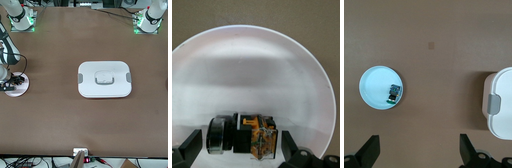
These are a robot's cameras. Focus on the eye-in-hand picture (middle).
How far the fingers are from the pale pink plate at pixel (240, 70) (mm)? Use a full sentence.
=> The distance from the fingertips to the pale pink plate at pixel (240, 70) is 79 millimetres.
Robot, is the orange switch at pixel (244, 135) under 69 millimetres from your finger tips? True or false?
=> true
